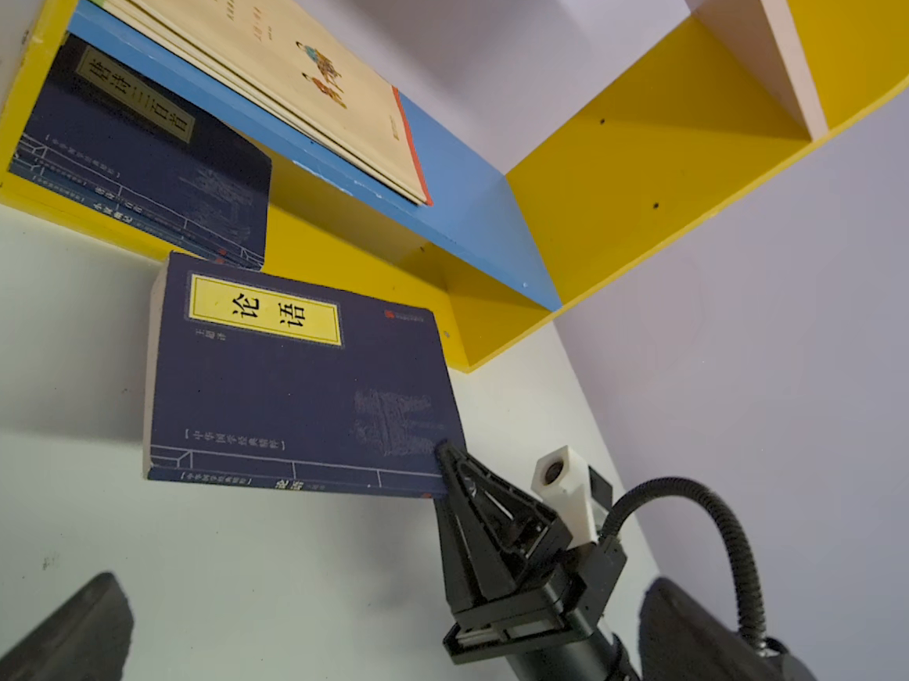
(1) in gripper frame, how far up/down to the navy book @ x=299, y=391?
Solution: Down: 0.082 m.
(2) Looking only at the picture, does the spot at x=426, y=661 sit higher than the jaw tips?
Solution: No.
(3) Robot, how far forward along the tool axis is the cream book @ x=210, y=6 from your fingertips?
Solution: 0.317 m.
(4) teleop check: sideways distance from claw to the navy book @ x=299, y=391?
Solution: Left: 0.046 m.
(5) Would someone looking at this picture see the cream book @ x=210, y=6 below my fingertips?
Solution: No.
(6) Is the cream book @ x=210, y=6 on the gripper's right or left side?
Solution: Left.
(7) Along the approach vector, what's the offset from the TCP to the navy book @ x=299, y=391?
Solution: 0.170 m.
